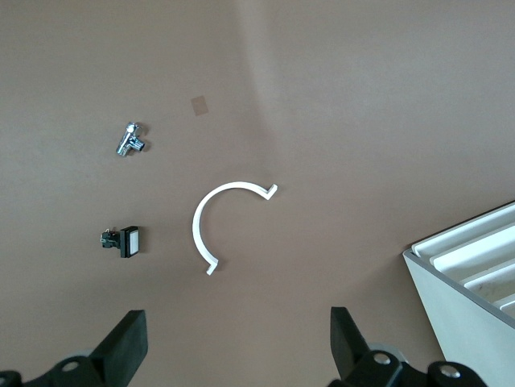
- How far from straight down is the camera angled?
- ~7 deg.
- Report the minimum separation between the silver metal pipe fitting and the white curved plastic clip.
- ~14cm.
